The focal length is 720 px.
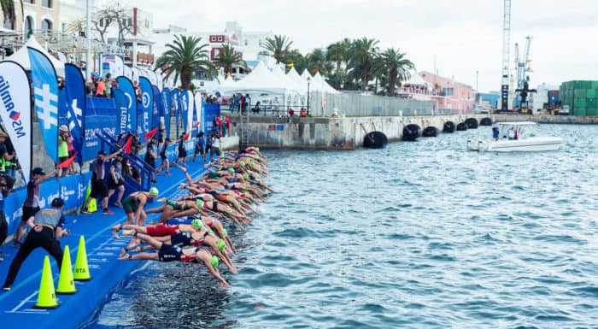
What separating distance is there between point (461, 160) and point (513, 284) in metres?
40.4

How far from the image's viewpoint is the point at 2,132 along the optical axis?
18.0 metres

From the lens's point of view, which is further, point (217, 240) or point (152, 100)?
point (152, 100)

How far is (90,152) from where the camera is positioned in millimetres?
24094

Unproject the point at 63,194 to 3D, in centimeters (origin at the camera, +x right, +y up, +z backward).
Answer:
(-597, -76, -1833)

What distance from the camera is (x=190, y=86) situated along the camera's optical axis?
7050 cm

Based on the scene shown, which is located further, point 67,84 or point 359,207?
point 359,207

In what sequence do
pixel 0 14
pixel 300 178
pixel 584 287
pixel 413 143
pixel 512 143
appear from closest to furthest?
1. pixel 584 287
2. pixel 300 178
3. pixel 0 14
4. pixel 512 143
5. pixel 413 143

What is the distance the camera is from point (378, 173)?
43.8m

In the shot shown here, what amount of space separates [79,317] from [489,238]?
590 inches

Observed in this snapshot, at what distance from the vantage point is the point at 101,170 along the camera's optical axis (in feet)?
63.0

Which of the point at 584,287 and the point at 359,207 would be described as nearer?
the point at 584,287

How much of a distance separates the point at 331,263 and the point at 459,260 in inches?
145

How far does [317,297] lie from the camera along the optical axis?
15.6m

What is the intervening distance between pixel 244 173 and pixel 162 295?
14458 mm

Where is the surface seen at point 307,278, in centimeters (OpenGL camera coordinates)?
(21, -272, -1731)

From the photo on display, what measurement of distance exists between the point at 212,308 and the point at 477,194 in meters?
24.5

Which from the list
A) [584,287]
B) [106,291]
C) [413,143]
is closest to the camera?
[106,291]

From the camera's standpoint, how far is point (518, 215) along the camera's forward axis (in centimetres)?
2895

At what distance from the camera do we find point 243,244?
67.6 ft

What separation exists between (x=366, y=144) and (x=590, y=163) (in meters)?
18.6

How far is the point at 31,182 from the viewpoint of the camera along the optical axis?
14.6 meters

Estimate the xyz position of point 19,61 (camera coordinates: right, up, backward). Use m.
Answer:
(-9.65, 3.57, -24.94)
